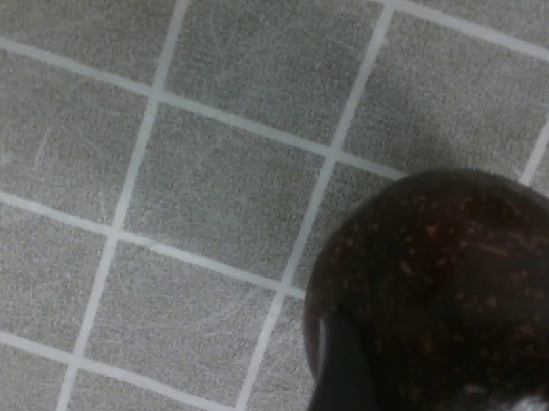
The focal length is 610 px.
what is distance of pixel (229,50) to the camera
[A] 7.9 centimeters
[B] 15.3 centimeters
[B]
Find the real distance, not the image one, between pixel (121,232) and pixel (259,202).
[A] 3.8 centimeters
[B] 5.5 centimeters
[A]
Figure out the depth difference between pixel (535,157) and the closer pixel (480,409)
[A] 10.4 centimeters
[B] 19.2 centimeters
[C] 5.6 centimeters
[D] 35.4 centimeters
[C]
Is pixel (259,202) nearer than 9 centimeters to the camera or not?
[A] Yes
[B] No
[B]
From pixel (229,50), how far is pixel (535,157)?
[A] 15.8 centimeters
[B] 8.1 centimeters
[B]
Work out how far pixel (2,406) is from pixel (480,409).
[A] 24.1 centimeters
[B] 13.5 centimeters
[B]
